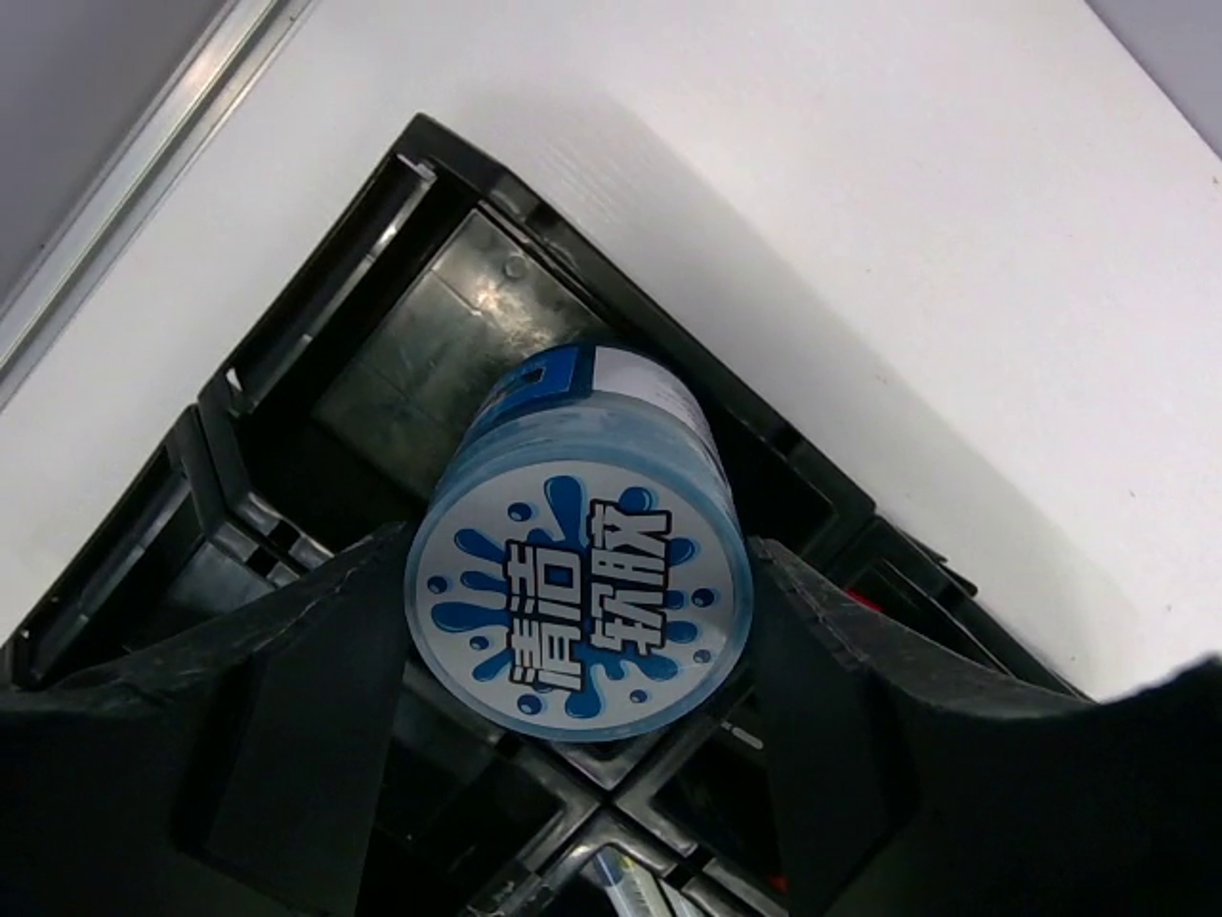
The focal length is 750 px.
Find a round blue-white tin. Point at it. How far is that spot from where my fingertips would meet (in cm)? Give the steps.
Where the fingertips would meet: pixel (580, 549), depth ≈ 14.9 cm
Round blue-white tin: pixel (579, 574), depth ≈ 13.3 cm
Ahead = object depth - fingertip depth = 13.3 - 14.9 = -1.6 cm
Right of the fingertips ≈ 0.0 cm
Down from the fingertips ≈ 0.3 cm
Straight-line distance = √(ahead² + right² + down²) = √((-1.6)² + 0.0² + 0.3²) = 1.6 cm
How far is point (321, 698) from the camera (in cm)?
9.8
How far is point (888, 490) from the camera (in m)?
0.295
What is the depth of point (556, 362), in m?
0.169
